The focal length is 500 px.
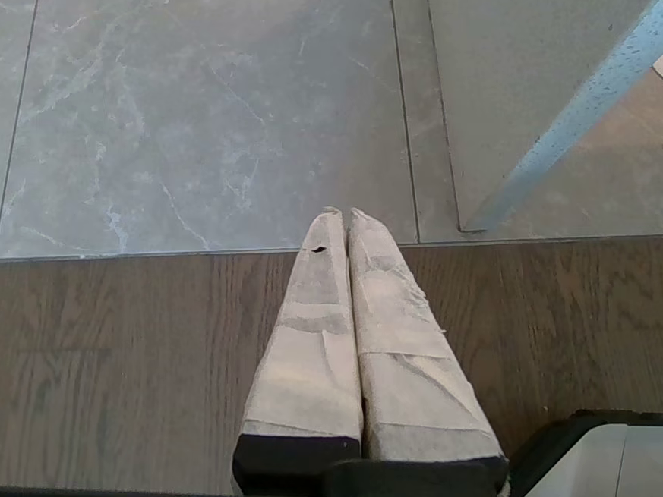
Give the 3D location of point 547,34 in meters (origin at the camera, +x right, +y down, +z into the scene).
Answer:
(0.191, -0.191, 0.454)

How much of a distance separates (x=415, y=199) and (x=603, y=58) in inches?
15.25

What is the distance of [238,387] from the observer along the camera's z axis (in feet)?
2.129

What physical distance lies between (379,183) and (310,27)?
310 millimetres

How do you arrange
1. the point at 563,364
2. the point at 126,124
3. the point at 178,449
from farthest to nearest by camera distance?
1. the point at 126,124
2. the point at 563,364
3. the point at 178,449

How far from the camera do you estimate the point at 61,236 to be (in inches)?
27.55

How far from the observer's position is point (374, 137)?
778 millimetres

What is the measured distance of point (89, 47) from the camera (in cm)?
80.9

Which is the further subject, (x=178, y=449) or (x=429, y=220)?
(x=429, y=220)

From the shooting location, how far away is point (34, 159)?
0.737 meters

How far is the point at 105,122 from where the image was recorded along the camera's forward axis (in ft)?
2.508

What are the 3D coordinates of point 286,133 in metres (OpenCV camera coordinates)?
(-0.072, -0.180, 0.773)

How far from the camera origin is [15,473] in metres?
0.600

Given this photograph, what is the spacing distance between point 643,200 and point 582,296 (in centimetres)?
18.4

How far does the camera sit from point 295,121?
78.1cm

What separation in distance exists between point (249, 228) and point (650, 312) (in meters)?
0.574

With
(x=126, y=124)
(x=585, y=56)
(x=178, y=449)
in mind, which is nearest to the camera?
(x=585, y=56)

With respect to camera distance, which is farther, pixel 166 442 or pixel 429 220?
pixel 429 220

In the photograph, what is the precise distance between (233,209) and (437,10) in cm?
46.0

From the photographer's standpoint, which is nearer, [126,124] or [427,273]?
[427,273]

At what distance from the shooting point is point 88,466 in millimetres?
607

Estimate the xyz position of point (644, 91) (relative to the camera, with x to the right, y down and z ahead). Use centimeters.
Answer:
(49.5, -25.0, 81.7)

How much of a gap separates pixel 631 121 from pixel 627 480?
60.0 centimetres
